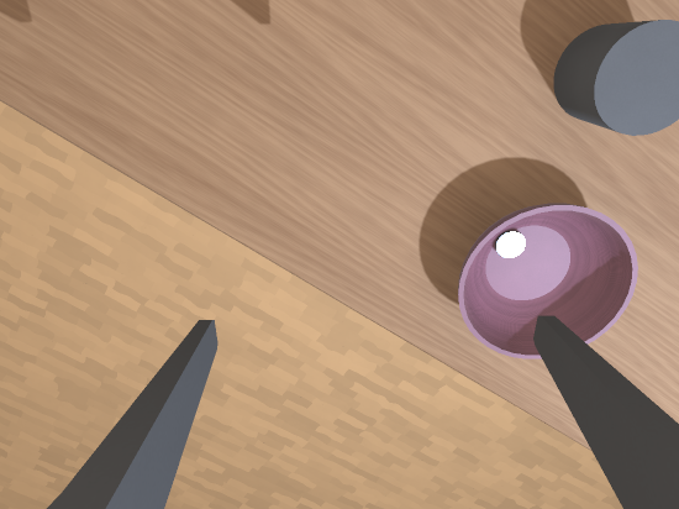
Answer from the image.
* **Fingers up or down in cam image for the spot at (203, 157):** up
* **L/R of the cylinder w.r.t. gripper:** right
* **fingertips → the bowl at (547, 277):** 198 mm
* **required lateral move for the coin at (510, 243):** right
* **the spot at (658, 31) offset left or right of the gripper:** 127 mm to the right
